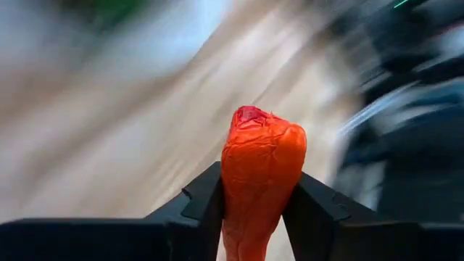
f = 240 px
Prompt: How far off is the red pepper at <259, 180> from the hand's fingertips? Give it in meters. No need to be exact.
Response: 0.03 m

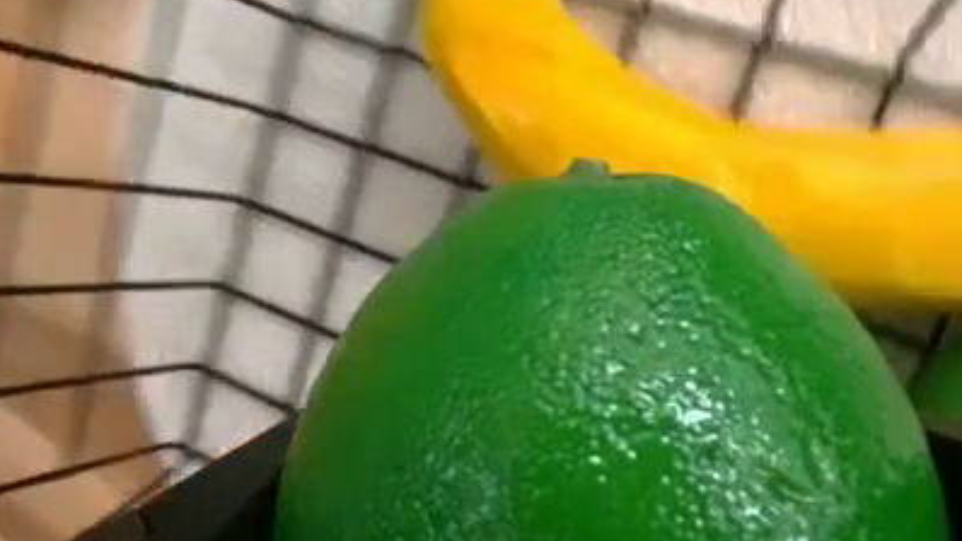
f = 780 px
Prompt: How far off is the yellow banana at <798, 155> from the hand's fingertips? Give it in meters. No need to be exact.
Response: 0.07 m

